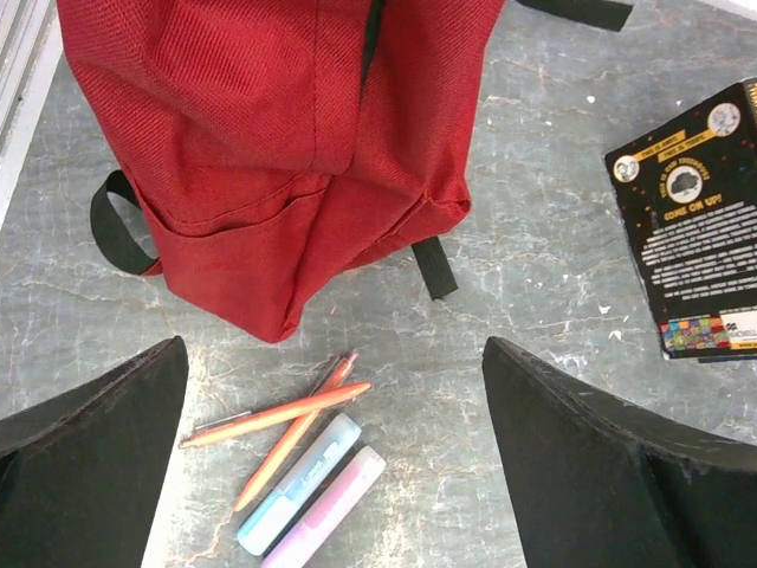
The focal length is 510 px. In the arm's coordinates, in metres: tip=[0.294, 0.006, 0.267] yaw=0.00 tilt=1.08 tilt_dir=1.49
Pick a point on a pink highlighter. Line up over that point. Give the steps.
Pink highlighter: pixel (329, 511)
Where the gripper would land: (287, 371)
Offset right in the picture ≈ 0.031 m
Offset up in the picture ≈ -0.102 m
Picture right, in the arm's axes = (cos(yaw), sin(yaw)) = (cos(0.00), sin(0.00)) = (1.000, 0.000)
Picture up, in the arm's axes = (-sin(yaw), cos(yaw)) = (0.000, 1.000)
Move = offset right × picture right + offset up × picture up = 0.031 × (1.000, 0.000) + (-0.102) × (0.000, 1.000) = (0.031, -0.102) m
New position = tip + move = (0.294, 0.006) + (0.031, -0.102) = (0.325, -0.096) m
Length of the move = √(0.031² + (-0.102)²) = 0.107 m
Already lined up (within 0.02 m)? 0.107 ≥ 0.02, so no
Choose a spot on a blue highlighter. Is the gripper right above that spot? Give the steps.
Blue highlighter: pixel (299, 483)
Where the gripper would land: (287, 371)
Offset right in the picture ≈ 0.009 m
Offset up in the picture ≈ -0.081 m
Picture right, in the arm's axes = (cos(yaw), sin(yaw)) = (cos(0.00), sin(0.00)) = (1.000, 0.000)
Picture up, in the arm's axes = (-sin(yaw), cos(yaw)) = (0.000, 1.000)
Move = offset right × picture right + offset up × picture up = 0.009 × (1.000, 0.000) + (-0.081) × (0.000, 1.000) = (0.009, -0.081) m
New position = tip + move = (0.294, 0.006) + (0.009, -0.081) = (0.303, -0.075) m
Length of the move = √(0.009² + (-0.081)²) = 0.081 m
Lined up (within 0.02 m)? 0.081 ≥ 0.02, so no
